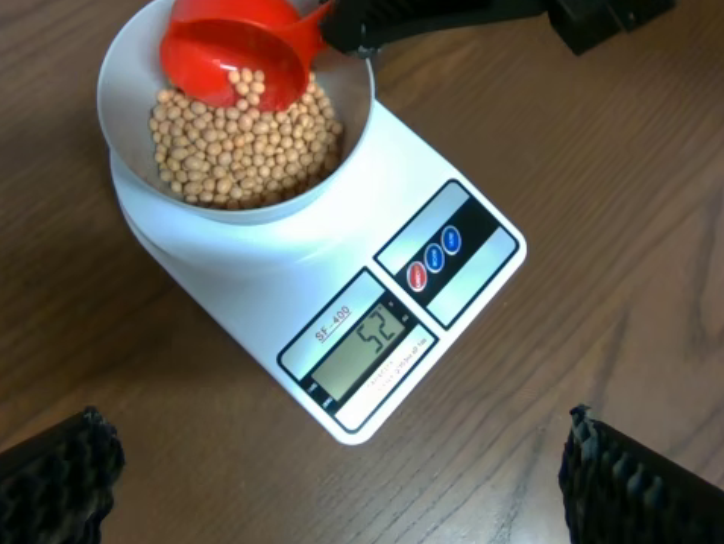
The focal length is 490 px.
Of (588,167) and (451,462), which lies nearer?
(451,462)

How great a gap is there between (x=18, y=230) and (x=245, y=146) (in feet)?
0.47

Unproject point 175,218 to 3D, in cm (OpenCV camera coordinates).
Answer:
(-8.8, -2.5, 22.9)

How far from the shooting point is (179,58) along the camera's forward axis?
21.2 cm

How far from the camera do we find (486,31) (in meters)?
0.34

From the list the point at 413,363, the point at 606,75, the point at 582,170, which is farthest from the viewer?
the point at 606,75

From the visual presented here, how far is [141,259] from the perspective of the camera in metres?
0.27

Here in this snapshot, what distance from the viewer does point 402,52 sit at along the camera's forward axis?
328mm

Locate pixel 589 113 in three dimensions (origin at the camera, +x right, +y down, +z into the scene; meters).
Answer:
(0.151, -0.105, 0.331)

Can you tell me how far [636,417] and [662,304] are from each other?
70 mm

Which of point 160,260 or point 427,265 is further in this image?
point 427,265

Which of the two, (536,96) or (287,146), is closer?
(287,146)

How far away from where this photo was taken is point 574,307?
29.1cm

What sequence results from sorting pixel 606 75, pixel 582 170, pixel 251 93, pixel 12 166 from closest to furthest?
pixel 251 93 < pixel 12 166 < pixel 582 170 < pixel 606 75

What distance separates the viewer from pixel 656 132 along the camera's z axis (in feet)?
1.09

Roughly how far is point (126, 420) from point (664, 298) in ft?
1.02

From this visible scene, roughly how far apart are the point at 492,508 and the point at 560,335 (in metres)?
0.10

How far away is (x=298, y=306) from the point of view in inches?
9.87

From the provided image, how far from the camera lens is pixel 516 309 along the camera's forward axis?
0.29 m

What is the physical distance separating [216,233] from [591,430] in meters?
0.18

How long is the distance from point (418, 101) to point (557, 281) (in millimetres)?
143

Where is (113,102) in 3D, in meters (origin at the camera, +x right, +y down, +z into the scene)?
(-0.109, -0.074, 0.210)

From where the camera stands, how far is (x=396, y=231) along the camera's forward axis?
269 mm
